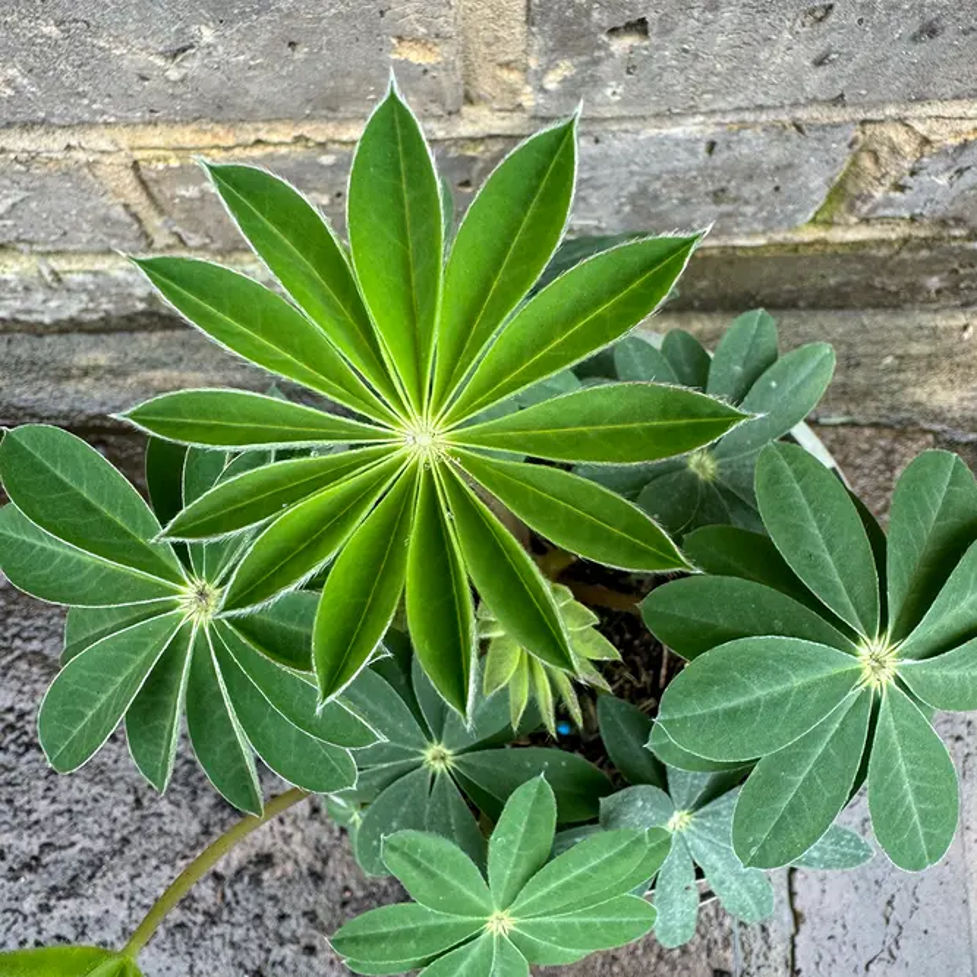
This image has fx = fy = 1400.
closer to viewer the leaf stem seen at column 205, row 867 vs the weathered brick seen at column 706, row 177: the leaf stem
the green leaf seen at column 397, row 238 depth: 11.3in
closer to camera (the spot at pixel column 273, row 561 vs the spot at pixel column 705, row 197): the spot at pixel column 273, row 561
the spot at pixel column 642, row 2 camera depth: 14.5in
